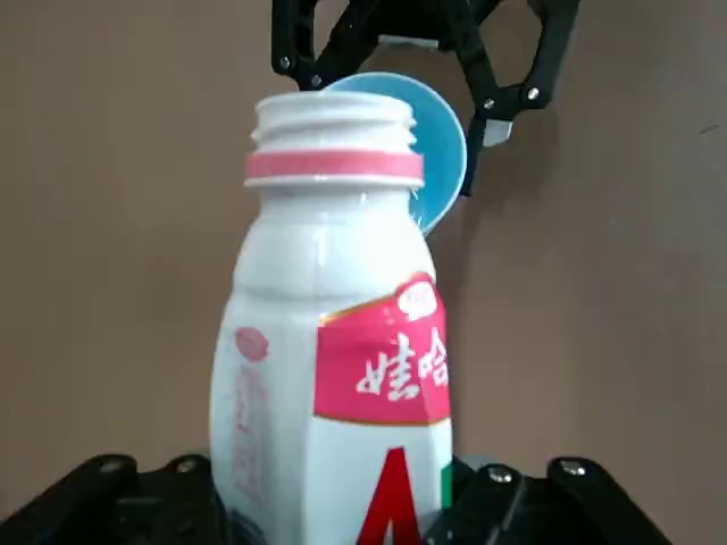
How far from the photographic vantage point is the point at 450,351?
247 mm

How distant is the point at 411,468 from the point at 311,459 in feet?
0.065

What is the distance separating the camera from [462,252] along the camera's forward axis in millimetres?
253

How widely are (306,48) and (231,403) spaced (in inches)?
7.03

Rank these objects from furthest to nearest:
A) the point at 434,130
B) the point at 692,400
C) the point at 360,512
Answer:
the point at 692,400
the point at 434,130
the point at 360,512

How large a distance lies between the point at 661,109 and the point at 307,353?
0.904 feet

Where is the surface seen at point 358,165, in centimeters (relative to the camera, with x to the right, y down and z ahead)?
(-0.1, -2.2, 8.6)

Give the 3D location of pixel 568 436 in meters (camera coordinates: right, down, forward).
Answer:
(0.110, 0.085, 0.236)

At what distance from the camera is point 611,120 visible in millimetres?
256

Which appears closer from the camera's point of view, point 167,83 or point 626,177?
point 626,177

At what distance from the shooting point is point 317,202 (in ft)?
0.288

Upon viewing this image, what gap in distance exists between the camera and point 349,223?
8.7 centimetres

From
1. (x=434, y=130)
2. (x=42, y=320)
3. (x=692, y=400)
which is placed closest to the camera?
(x=434, y=130)

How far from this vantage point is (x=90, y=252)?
271 mm

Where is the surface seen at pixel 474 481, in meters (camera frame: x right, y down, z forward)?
(0.024, 0.045, 0.098)

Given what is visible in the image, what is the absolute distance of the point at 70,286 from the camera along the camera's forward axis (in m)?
0.269

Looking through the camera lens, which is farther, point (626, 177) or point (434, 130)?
point (626, 177)

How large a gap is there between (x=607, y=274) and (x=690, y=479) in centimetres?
11.5

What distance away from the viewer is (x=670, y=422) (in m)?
0.233

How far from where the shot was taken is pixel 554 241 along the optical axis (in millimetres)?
250

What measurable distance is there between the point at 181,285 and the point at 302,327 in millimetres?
206

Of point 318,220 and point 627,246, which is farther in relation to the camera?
point 627,246

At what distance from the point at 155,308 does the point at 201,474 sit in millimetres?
187
